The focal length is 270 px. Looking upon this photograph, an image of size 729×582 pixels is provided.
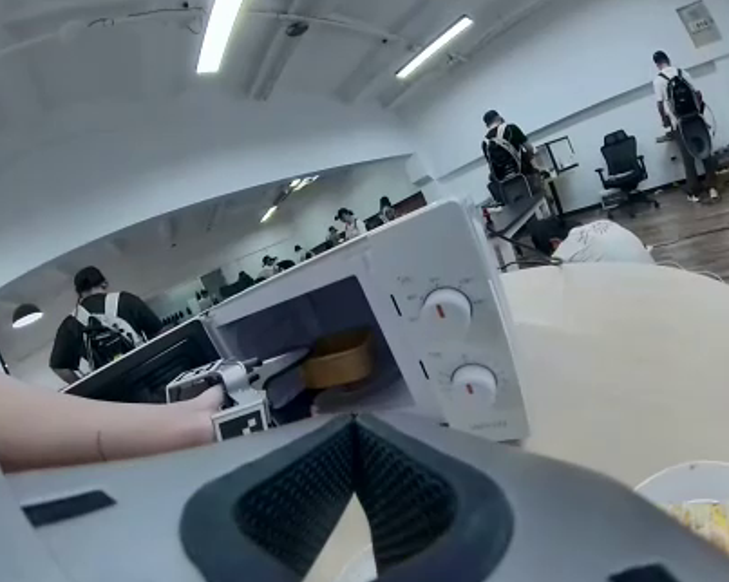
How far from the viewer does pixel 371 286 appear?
267 mm

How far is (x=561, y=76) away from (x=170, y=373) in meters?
4.82

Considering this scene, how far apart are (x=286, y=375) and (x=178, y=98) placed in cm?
362.2

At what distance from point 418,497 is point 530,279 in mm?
637

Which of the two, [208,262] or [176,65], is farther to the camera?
[208,262]

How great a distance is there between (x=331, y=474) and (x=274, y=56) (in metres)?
3.69

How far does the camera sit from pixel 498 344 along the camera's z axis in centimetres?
20.6

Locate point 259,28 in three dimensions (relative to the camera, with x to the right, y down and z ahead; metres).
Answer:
(-1.074, -2.664, 1.972)

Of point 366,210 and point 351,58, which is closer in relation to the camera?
point 351,58

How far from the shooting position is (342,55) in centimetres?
286.7

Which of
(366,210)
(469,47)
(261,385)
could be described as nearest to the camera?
(261,385)

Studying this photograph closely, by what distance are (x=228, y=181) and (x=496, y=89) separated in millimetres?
4032

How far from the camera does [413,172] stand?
5105 mm

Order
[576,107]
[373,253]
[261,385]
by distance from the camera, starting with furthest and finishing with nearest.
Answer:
[576,107] → [261,385] → [373,253]

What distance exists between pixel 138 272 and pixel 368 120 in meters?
4.28

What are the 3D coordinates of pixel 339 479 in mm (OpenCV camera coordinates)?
(-10, 76, 98)

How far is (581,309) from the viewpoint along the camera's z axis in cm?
38.1

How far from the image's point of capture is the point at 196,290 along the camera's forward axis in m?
3.69

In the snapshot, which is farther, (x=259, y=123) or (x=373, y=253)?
(x=259, y=123)

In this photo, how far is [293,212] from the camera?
454.3 cm

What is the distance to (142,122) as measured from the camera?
6.868 feet

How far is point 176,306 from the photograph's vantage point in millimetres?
3511

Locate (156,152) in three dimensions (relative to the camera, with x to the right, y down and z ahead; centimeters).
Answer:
(-216.9, -140.7, 221.8)
